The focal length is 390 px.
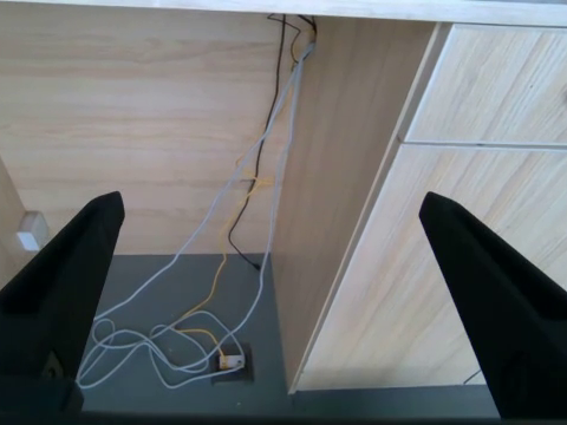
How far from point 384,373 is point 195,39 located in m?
0.812

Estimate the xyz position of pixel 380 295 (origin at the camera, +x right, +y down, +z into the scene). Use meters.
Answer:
(0.157, 0.137, 0.665)

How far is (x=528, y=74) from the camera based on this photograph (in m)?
0.406

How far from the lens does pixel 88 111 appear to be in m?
0.878

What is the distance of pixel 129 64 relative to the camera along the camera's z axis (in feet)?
2.683

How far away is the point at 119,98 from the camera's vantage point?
0.867 meters

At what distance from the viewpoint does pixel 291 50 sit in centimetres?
83.1

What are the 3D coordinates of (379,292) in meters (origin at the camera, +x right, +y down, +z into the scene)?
(0.154, 0.130, 0.659)

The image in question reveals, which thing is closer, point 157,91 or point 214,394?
point 157,91

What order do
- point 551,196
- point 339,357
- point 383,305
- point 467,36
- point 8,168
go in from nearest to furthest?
point 467,36 < point 551,196 < point 383,305 < point 339,357 < point 8,168

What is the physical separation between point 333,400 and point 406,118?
2.433 ft

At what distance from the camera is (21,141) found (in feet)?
2.978

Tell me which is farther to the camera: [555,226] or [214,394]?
[214,394]

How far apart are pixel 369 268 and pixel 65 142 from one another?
2.503ft

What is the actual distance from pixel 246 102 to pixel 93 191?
0.485m

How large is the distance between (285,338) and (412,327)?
0.382 meters

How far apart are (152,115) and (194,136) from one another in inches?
4.22

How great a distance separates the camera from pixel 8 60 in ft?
2.561

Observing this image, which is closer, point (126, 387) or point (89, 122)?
point (89, 122)

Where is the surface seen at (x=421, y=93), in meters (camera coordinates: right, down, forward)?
(0.134, -0.115, 0.409)

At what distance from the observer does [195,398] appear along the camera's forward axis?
0.992 m

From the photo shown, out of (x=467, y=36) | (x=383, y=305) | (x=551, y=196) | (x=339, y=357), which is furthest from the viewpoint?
(x=339, y=357)

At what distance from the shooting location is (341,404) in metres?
0.938
